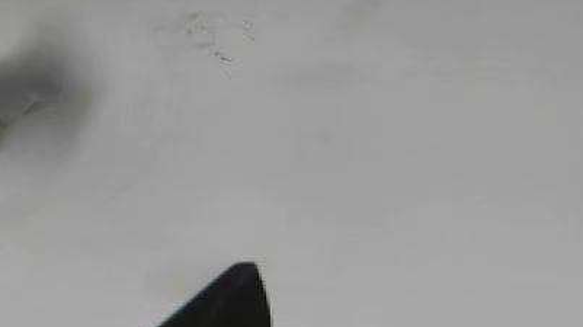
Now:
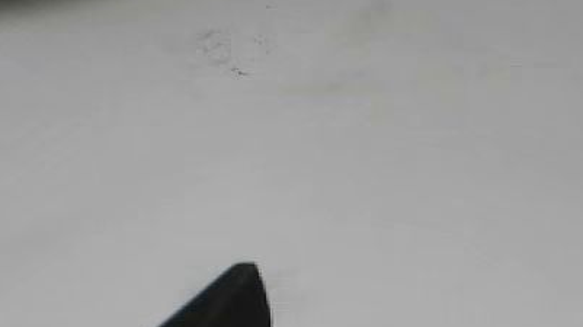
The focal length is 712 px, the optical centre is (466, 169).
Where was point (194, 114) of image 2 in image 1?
[174, 97]
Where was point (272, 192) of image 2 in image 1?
[250, 181]
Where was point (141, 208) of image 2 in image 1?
[115, 190]
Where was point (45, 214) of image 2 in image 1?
[15, 190]
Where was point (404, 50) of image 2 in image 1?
[392, 46]
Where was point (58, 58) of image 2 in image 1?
[37, 32]
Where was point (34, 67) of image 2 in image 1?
[11, 39]
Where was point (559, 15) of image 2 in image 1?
[548, 21]
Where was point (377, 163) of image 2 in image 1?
[358, 158]
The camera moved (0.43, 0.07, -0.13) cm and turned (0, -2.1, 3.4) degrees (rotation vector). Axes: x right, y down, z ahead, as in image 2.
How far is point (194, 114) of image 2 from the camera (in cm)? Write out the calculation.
In image 1: (174, 97)
Lens distortion: small
Without the rotation = (174, 97) rotated by (0, 2.1, -3.4) degrees = (200, 114)
Parallax in x = 200 - 194 = 6 px, too small to triangulate
Depth by eye ~ 40.7 cm
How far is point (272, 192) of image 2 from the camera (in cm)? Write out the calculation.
In image 1: (250, 181)
Lens distortion: small
Without the rotation = (250, 181) rotated by (0, 2.1, -3.4) degrees = (279, 193)
Parallax in x = 279 - 272 = 7 px, too small to triangulate
Depth by eye ~ 37.7 cm
